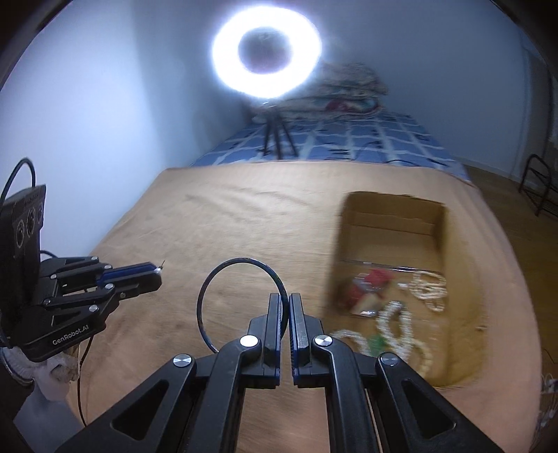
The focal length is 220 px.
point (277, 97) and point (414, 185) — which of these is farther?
point (277, 97)

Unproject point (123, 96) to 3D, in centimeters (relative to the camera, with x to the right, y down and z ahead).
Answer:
(-47.6, -44.6, 40.6)

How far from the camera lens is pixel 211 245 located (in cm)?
36.4

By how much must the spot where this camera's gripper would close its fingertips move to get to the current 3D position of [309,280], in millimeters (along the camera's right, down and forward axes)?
(38, 14, 152)

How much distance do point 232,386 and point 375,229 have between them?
321 millimetres

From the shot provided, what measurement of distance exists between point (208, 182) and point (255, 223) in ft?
0.844

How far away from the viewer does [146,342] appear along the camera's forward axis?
23.7 centimetres

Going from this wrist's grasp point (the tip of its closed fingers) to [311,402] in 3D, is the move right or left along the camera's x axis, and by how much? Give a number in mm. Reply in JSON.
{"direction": "right", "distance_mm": 31}

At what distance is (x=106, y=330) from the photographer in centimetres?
25.3

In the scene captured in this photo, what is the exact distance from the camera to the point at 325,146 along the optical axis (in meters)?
0.677

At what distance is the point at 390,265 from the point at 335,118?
0.964 metres

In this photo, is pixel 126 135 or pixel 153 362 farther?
pixel 126 135

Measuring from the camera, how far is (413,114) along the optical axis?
1.112 m

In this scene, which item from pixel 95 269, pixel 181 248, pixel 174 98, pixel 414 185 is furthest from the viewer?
pixel 174 98

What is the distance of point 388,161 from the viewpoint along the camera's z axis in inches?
21.08

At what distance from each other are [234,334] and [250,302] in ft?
0.160

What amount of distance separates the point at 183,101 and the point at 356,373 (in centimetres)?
93.0

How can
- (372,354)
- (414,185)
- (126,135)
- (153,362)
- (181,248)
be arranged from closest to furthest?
(372,354)
(153,362)
(181,248)
(414,185)
(126,135)

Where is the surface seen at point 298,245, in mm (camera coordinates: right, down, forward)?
(28, 5, 331)

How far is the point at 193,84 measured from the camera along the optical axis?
0.658 metres

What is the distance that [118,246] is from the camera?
41.0cm

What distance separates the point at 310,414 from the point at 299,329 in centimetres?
15.4

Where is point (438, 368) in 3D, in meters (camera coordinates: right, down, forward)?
(0.171, 0.136, 0.154)

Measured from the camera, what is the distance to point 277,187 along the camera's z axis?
0.468m

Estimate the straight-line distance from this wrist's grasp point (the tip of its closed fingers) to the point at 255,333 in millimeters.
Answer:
45

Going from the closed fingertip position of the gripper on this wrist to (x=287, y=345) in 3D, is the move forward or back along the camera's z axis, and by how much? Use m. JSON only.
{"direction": "forward", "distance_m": 0.075}
